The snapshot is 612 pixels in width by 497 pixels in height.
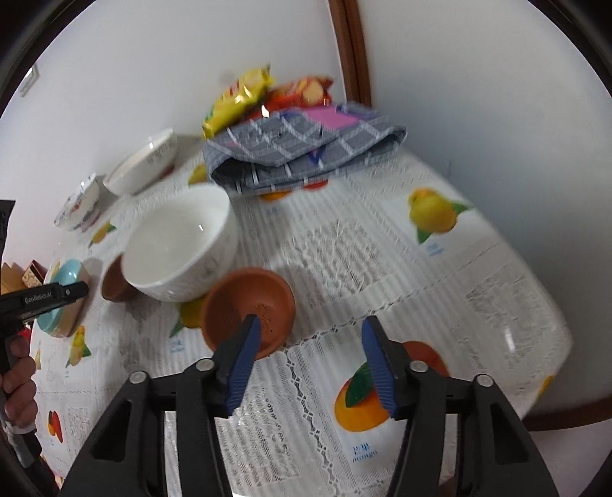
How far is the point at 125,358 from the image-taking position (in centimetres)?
17.6

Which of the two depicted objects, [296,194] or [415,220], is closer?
[415,220]

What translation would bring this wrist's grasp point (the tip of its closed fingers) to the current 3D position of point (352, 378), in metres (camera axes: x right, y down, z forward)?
(0.027, 0.045, 0.018)

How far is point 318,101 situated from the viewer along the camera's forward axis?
1.135 ft

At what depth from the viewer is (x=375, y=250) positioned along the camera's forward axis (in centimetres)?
20.4

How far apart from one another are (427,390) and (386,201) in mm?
210

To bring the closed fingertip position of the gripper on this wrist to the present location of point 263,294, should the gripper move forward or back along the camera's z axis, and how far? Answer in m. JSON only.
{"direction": "forward", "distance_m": 0.048}

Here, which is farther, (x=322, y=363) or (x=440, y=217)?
(x=440, y=217)

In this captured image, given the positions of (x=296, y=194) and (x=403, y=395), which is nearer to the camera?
(x=403, y=395)

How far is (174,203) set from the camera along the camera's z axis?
221 mm

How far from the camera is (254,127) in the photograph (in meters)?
0.324

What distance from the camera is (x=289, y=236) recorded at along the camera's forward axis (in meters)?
0.230

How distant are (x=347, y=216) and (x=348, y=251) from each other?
44 mm

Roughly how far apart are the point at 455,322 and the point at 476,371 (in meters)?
0.043

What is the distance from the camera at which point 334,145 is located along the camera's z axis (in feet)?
0.911

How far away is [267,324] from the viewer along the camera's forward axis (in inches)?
6.79

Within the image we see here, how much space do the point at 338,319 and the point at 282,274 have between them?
0.212ft

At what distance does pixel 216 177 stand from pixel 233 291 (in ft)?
0.457

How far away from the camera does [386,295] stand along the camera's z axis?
178mm

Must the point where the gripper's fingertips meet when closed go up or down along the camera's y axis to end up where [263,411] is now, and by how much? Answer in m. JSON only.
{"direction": "down", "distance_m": 0.071}

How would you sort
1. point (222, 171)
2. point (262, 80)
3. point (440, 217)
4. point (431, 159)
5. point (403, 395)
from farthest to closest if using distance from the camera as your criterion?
point (431, 159) → point (262, 80) → point (222, 171) → point (440, 217) → point (403, 395)

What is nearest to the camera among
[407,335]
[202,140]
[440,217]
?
[407,335]

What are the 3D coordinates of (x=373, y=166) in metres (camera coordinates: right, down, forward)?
(0.079, -0.120, 0.276)

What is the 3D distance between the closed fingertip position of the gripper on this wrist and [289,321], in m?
0.029

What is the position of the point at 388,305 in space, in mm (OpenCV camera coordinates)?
(60, 34, 173)

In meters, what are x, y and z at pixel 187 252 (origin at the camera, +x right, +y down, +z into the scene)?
(-0.130, -0.009, 0.224)

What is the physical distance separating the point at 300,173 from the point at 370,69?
16.89 inches
